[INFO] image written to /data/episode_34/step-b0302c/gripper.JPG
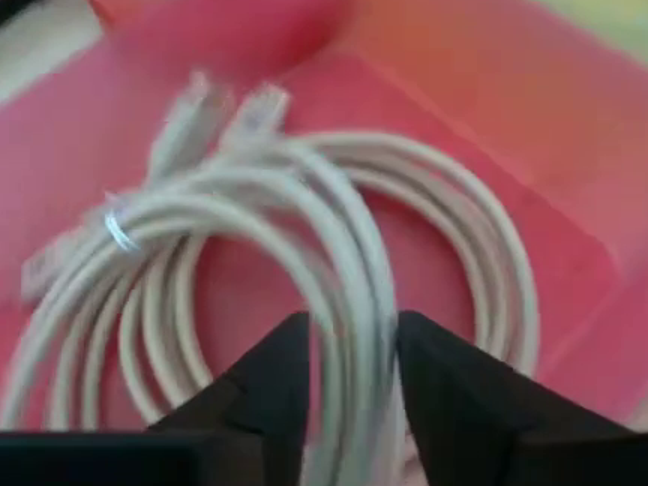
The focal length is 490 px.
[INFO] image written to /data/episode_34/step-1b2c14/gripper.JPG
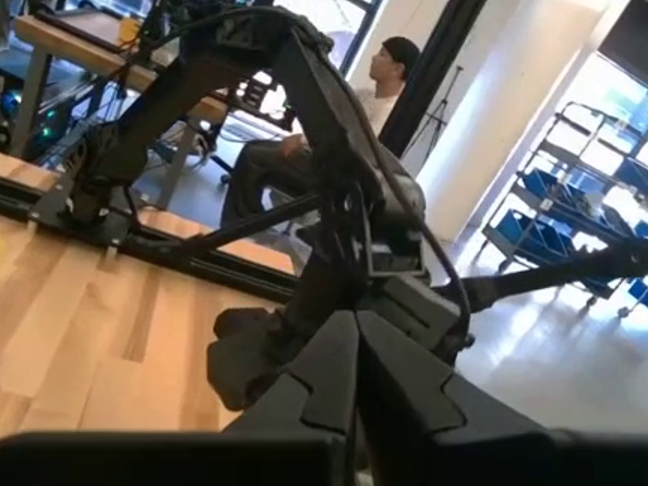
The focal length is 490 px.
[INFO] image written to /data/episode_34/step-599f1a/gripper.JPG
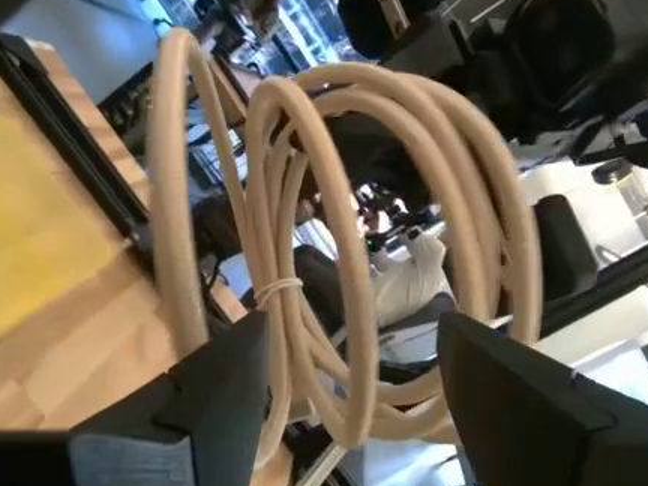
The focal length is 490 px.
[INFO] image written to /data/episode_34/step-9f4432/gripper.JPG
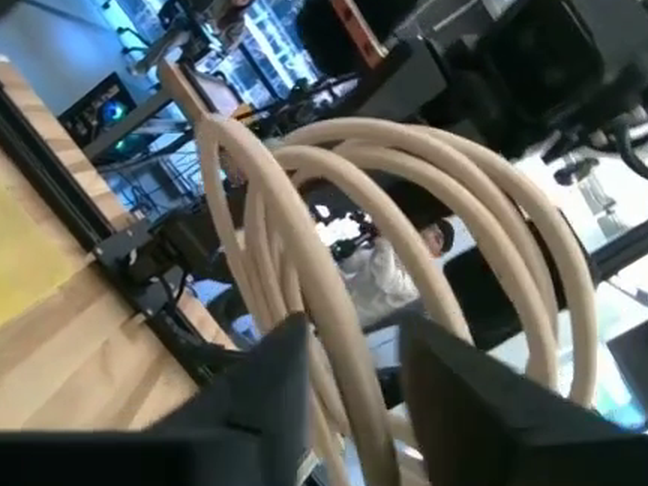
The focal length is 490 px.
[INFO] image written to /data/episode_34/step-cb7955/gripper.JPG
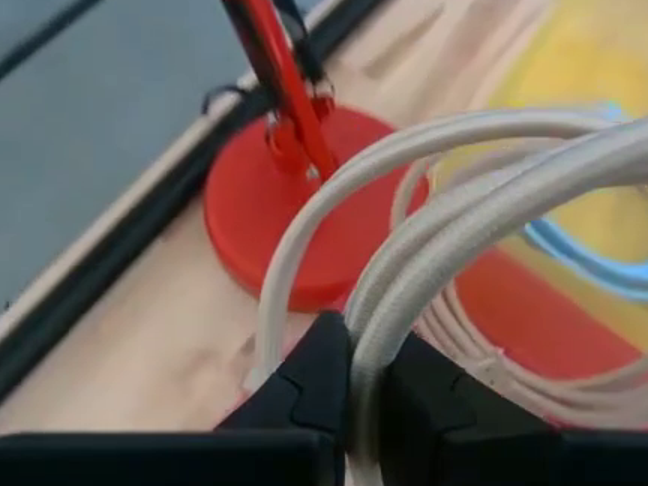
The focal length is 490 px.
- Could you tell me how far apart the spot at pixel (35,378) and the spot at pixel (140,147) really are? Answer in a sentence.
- I get 53in.
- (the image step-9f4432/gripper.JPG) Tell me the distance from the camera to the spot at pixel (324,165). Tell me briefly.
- Looks like 5in.
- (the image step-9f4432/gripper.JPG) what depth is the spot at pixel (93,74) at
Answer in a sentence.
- The spot at pixel (93,74) sits about 138in away.
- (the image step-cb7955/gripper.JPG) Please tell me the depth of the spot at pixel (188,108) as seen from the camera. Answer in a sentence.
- It's 62in away.
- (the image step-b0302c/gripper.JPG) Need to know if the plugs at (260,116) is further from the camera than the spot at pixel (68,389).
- yes
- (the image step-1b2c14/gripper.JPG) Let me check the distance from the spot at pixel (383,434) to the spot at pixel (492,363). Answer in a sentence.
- It comes to 127in.
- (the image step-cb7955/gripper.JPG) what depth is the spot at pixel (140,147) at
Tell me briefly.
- 59in, roughly.
